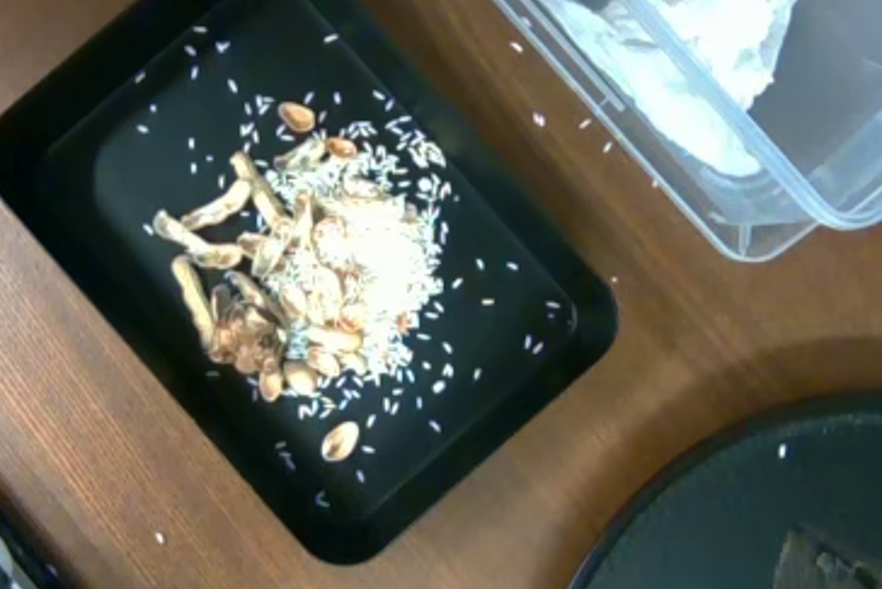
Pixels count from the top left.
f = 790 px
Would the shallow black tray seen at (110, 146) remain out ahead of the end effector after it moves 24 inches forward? No
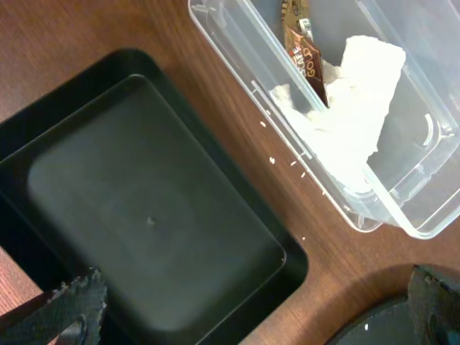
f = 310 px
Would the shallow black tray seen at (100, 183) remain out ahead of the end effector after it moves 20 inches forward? No
